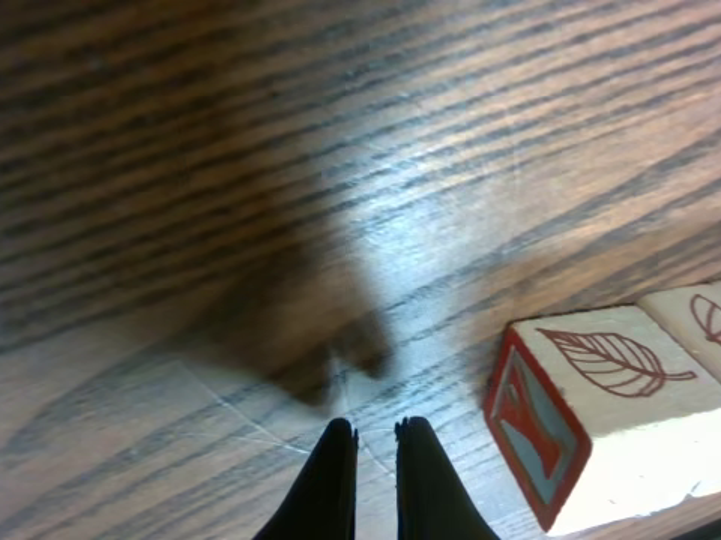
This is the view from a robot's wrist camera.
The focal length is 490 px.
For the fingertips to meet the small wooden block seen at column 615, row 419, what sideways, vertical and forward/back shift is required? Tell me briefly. It needs 4.0 centimetres right, 1.7 centimetres up and 1.1 centimetres back.
